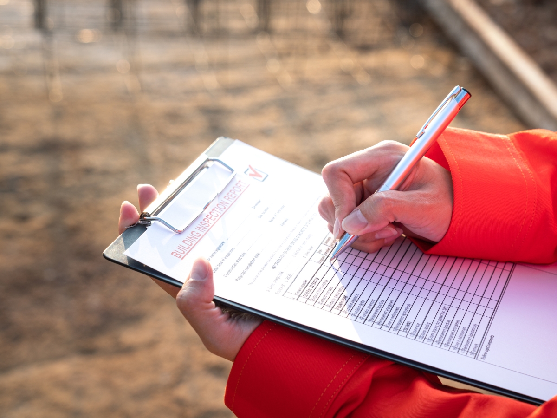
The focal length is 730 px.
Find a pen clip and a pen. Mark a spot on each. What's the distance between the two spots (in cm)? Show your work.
Pen clip: at (439, 109), depth: about 44.3 cm
Pen: at (417, 151), depth: about 44.6 cm
Difference in the image plane: about 2.8 cm
Depth difference = 44.6 - 44.3 = 0.3 cm
Straight-line distance = sqrt(difference in the image plane^2 + depth difference^2) = sqrt(2.8^2 + 0.3^2) = 2.8 cm
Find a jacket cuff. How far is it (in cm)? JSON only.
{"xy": [484, 196], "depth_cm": 45.0}
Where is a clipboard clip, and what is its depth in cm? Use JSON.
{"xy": [151, 218], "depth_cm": 45.0}
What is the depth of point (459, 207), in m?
0.450
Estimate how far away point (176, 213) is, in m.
0.460
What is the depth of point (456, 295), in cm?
44.2
